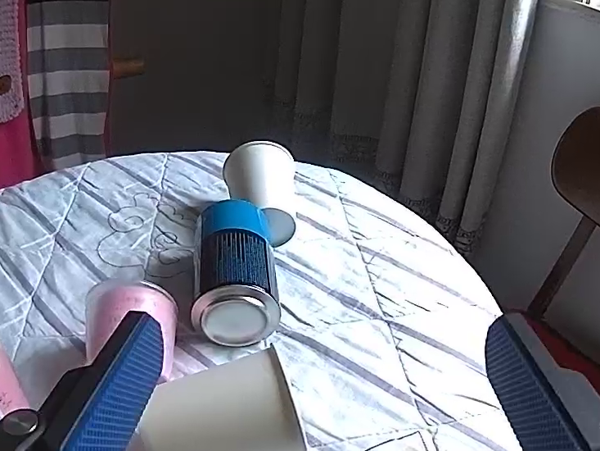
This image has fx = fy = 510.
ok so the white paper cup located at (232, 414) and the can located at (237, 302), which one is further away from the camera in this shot The can
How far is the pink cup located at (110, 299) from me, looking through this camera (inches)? Approximately 12.1 inches
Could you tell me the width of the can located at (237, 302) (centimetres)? Approximately 5.7 centimetres
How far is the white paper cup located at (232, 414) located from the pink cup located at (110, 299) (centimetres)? Approximately 12.1 centimetres
